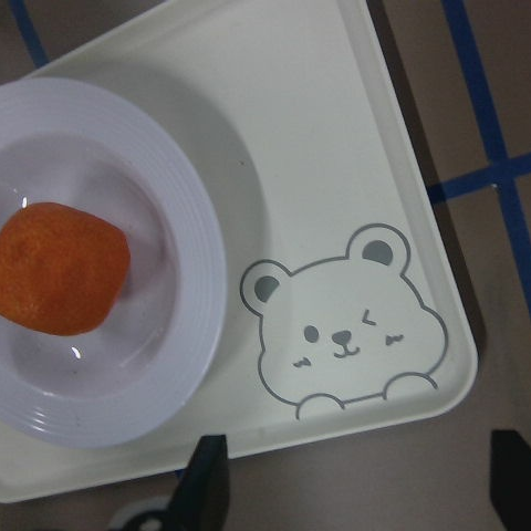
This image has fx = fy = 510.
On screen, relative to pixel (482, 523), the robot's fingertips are higher.
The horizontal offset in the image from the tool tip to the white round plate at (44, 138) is 17 centimetres left.
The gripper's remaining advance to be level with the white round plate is 15 centimetres.
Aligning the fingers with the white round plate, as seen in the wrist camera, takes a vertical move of 11 centimetres up.
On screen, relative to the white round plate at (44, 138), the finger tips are lower.
